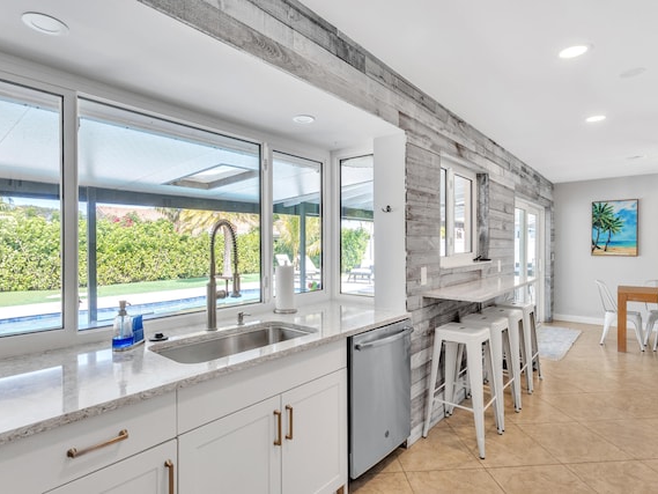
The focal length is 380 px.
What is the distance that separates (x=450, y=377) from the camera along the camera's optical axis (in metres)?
2.93

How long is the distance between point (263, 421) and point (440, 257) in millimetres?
1990

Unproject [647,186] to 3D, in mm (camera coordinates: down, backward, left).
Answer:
(-939, -5924, -4963)

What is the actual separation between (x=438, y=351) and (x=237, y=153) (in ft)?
6.33

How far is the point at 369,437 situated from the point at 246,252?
1324mm

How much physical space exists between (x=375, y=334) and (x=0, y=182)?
73.0 inches

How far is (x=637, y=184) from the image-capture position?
6002mm

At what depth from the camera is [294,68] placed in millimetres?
1710

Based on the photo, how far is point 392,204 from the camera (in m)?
2.59

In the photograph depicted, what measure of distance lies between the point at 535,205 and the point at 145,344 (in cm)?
608

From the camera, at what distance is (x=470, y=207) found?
377cm

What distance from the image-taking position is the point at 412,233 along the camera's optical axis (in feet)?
8.58

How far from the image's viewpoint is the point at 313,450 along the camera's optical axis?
1812mm

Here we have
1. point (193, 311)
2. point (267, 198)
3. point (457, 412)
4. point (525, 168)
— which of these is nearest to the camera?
point (193, 311)

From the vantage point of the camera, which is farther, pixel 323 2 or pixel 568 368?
pixel 568 368

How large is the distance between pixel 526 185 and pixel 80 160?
5210 millimetres

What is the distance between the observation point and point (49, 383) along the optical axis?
120 centimetres

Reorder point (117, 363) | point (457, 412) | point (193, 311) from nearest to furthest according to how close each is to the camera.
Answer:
point (117, 363)
point (193, 311)
point (457, 412)

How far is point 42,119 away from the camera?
5.21ft

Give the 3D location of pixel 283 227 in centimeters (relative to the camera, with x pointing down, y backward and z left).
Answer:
(-14, -269, 32)

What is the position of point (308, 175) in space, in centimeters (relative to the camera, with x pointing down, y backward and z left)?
(-55, -292, 16)

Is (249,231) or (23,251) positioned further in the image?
(249,231)

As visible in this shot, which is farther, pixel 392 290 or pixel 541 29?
pixel 392 290
